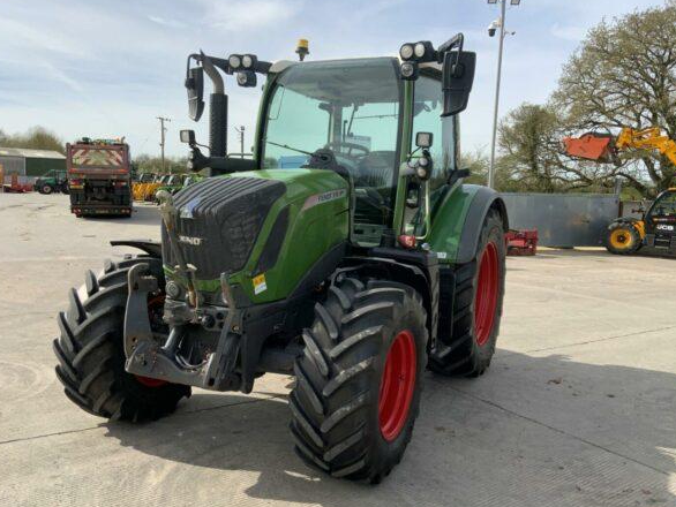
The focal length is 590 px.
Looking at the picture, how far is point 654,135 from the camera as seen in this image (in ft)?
61.0

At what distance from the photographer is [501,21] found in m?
21.7

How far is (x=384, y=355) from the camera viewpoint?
293 centimetres

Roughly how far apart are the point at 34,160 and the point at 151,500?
82.7m

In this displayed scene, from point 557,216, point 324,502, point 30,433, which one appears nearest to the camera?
point 324,502

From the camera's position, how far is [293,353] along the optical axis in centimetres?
313

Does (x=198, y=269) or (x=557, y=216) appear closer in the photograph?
(x=198, y=269)

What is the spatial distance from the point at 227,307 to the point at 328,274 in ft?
2.47

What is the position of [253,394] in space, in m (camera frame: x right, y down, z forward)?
(-0.63, 1.05, 4.38)

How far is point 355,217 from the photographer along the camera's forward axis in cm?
414

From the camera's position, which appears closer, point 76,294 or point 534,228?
point 76,294

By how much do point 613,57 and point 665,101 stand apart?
9.43ft

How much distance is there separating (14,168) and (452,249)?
3090 inches

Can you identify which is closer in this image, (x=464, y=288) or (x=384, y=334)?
(x=384, y=334)

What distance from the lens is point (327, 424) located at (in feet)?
9.12

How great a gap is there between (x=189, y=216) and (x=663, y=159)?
2610cm

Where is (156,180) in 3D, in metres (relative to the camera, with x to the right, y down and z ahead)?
(-11.26, -4.54, 36.66)

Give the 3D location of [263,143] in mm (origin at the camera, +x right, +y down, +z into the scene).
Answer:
(-554, -820, 4402)

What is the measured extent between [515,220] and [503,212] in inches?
585

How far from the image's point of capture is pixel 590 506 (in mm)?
3008

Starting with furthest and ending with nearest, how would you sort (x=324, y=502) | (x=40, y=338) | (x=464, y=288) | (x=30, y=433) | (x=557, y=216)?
1. (x=557, y=216)
2. (x=40, y=338)
3. (x=464, y=288)
4. (x=30, y=433)
5. (x=324, y=502)

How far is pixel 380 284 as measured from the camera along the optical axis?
10.4ft

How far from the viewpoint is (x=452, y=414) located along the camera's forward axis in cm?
419
